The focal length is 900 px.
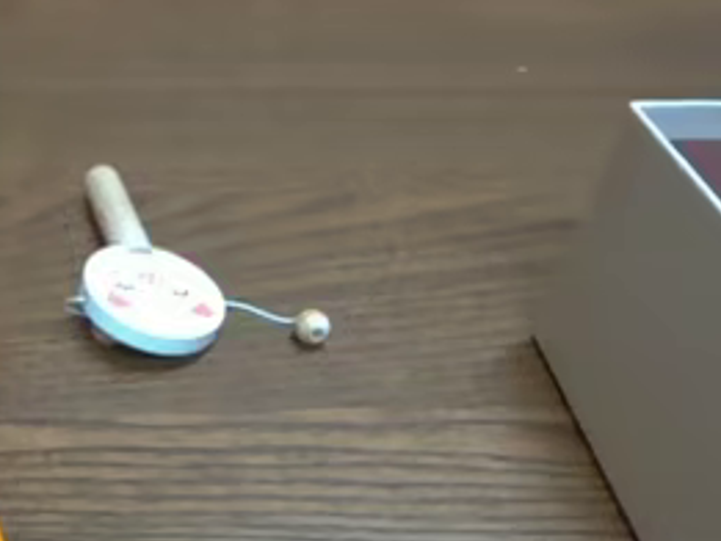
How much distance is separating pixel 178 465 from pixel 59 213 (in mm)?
132

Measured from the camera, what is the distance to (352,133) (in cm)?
42.0

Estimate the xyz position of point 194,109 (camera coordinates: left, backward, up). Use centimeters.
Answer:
(7.8, -41.8, 7.6)

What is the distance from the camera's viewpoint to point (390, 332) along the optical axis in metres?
0.32

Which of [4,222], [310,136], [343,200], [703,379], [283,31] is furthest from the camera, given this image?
[283,31]

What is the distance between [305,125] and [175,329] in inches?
6.44

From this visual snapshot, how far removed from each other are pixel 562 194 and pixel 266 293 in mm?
146

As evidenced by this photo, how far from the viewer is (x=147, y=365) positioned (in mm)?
289

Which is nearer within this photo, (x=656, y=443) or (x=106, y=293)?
(x=656, y=443)

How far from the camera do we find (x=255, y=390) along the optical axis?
0.29 meters

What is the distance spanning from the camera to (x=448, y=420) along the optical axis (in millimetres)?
295

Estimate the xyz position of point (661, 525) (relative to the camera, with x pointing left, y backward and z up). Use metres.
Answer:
(-0.078, -0.260, -0.069)

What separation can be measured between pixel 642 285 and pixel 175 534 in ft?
0.48

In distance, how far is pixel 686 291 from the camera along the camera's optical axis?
25.0 centimetres

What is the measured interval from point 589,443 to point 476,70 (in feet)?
0.80

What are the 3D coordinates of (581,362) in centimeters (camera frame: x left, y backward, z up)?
(-6.7, -30.1, -2.9)

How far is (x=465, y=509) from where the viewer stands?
270 millimetres

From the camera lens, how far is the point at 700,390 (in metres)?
0.24

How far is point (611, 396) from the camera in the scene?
0.28 meters

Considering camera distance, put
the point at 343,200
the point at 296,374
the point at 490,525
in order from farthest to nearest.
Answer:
1. the point at 343,200
2. the point at 296,374
3. the point at 490,525

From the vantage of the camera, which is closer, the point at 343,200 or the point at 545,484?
the point at 545,484

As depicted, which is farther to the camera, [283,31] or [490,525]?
[283,31]
